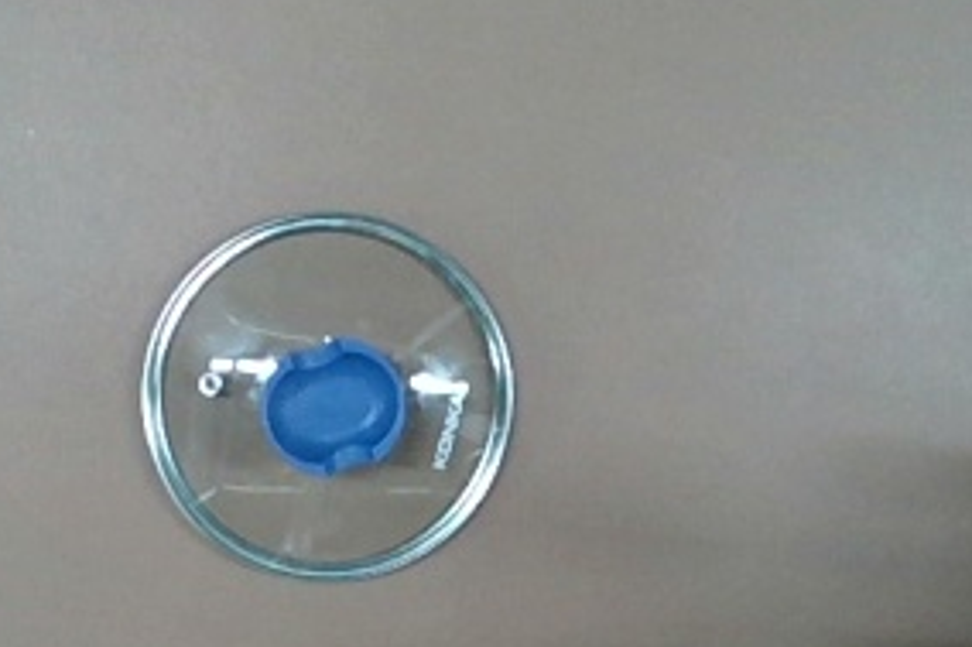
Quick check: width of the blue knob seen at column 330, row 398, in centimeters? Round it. 6 cm
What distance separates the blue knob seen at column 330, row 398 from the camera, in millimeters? 571 mm
